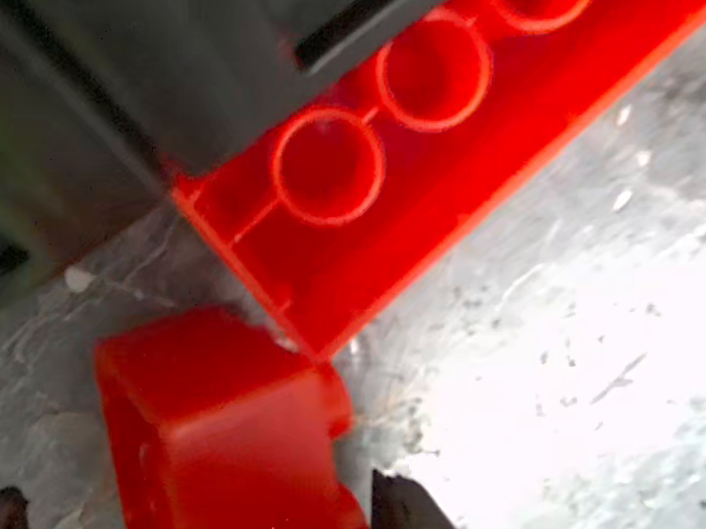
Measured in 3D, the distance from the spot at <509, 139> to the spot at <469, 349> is 3.9 cm.
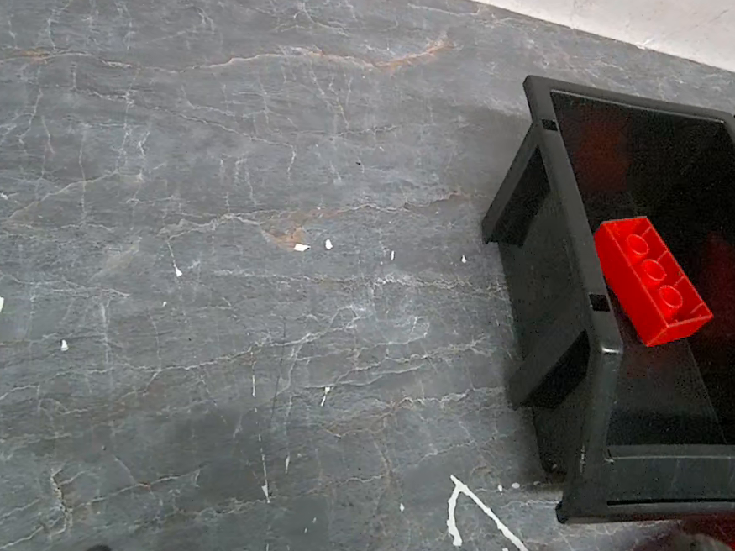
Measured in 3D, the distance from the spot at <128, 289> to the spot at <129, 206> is 4.6 cm.
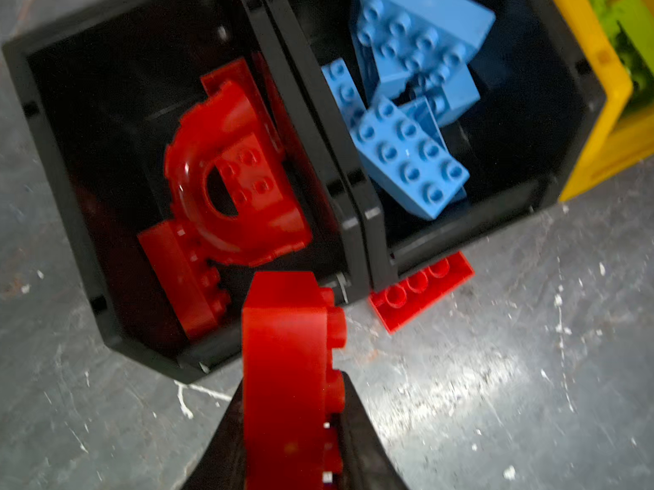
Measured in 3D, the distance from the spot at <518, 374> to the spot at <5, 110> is 41.3 cm.
